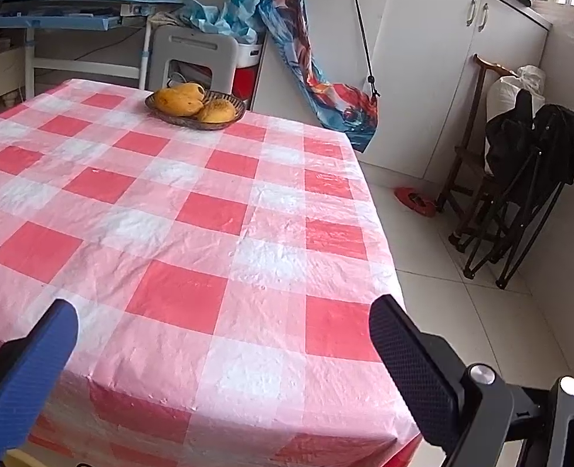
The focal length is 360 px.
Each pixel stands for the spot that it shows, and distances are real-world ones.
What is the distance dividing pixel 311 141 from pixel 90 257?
37.8cm

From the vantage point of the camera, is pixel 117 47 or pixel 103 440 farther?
pixel 117 47

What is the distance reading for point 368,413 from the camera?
0.186m

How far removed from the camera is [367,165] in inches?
59.23

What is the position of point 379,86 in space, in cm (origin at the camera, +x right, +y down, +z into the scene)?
(38.2, -56.1, 130.0)

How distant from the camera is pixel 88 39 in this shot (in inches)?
50.74

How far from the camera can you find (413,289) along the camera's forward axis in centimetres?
105.3

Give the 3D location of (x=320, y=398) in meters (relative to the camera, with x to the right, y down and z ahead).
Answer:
(0.022, 0.093, 0.189)

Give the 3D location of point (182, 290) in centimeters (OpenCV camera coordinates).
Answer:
(-6.9, 3.9, 23.2)

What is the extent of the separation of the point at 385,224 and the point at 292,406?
1.192 m

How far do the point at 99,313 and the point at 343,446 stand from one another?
16.7 centimetres

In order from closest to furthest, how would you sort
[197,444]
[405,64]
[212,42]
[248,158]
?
1. [197,444]
2. [248,158]
3. [212,42]
4. [405,64]

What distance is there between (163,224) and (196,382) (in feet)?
0.484

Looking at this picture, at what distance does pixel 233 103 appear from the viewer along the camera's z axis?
1.745 ft

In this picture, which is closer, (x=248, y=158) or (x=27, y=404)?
(x=27, y=404)

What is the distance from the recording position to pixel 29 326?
16.6cm

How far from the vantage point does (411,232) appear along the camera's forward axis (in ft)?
4.324

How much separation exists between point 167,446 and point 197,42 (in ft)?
4.142

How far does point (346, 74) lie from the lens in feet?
4.117

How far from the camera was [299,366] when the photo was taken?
20.5 cm

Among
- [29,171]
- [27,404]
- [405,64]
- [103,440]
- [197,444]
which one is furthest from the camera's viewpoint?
[405,64]

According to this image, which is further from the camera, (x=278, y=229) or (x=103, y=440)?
(x=278, y=229)

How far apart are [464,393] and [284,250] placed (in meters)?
0.231
